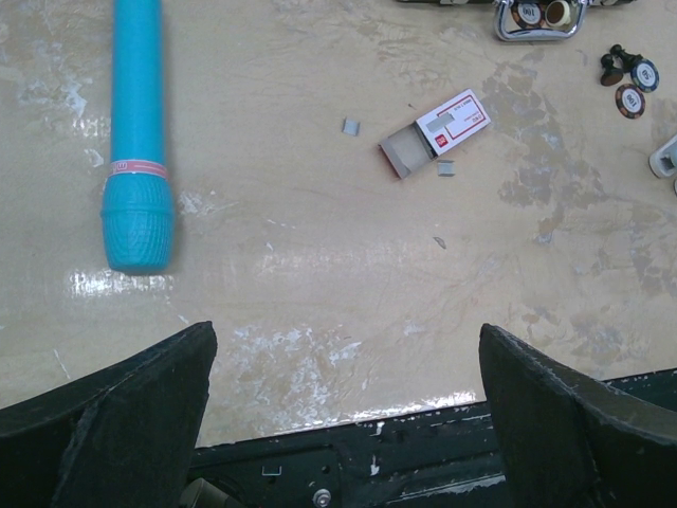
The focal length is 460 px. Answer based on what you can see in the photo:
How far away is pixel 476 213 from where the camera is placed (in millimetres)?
407

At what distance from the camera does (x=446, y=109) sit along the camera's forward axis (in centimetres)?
39.5

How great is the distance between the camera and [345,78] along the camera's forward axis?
392mm

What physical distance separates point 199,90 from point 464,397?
1.084 ft

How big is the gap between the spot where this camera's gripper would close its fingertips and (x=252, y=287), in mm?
214

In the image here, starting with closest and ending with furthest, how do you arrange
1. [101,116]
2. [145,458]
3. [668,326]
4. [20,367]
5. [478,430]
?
[145,458]
[20,367]
[101,116]
[478,430]
[668,326]

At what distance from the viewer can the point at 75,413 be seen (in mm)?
81

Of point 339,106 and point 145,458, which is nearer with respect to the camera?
point 145,458

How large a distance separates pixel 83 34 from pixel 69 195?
0.395 ft

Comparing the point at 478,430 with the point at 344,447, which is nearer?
the point at 344,447

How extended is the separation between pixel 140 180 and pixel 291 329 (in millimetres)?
149

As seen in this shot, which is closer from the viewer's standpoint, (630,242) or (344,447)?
(344,447)

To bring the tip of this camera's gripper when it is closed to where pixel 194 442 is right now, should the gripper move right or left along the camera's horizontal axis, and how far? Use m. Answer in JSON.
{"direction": "left", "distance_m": 0.044}

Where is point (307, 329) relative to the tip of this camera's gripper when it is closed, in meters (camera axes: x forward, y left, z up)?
(0.209, 0.027, -0.033)

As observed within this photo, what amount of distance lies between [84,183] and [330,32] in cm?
23.1

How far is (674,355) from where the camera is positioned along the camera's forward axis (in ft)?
1.455

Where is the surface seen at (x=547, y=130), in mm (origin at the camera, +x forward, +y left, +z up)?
(438, -209, 123)

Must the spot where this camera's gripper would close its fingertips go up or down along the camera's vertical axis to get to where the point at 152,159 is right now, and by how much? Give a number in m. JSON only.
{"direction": "up", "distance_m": 0.089}

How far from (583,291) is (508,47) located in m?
0.253

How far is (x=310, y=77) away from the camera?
384 mm

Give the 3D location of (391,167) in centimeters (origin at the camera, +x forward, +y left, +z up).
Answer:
(39.2, -4.7, 7.4)

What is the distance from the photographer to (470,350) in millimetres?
388

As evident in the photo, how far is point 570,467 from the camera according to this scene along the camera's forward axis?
0.261 ft

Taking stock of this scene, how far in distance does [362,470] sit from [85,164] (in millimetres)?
304

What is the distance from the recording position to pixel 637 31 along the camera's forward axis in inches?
19.21

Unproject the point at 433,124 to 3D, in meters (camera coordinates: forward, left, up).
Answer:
(0.390, -0.083, 0.112)

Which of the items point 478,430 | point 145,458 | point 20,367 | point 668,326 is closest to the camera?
point 145,458
